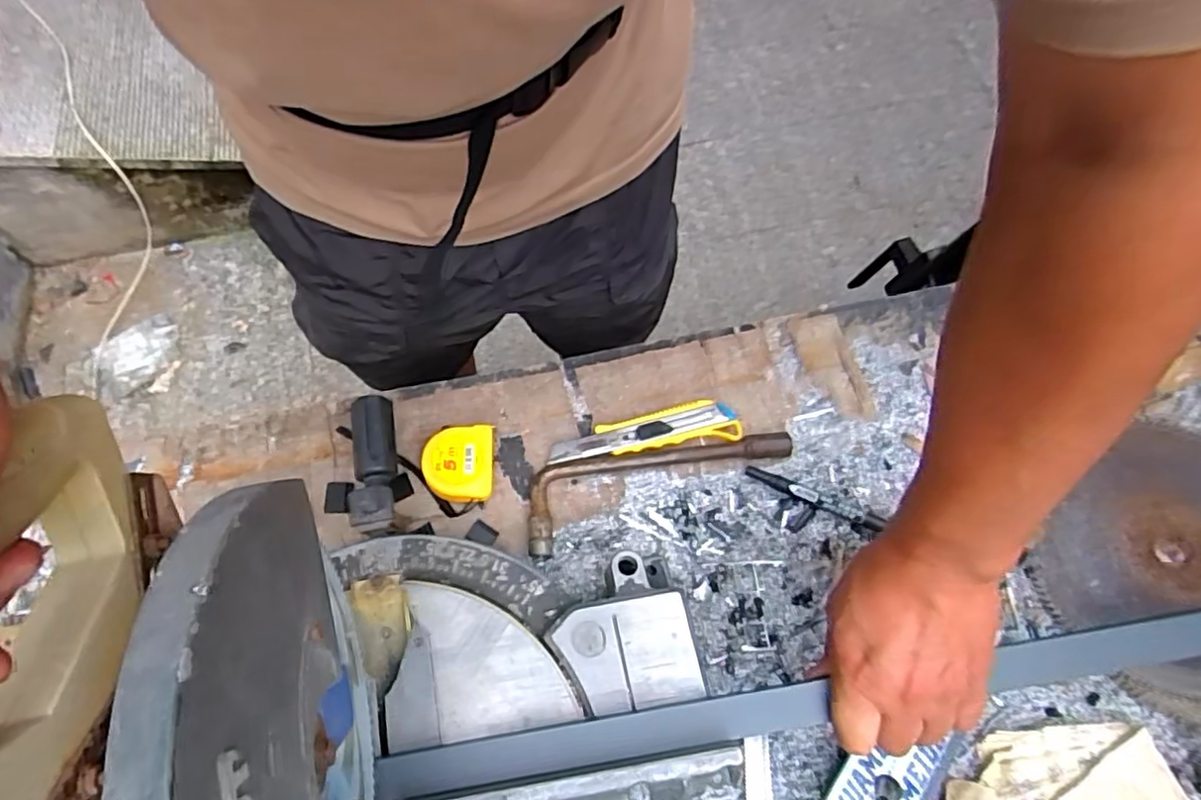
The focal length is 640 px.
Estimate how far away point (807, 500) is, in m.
0.579
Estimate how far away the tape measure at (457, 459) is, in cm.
60.2
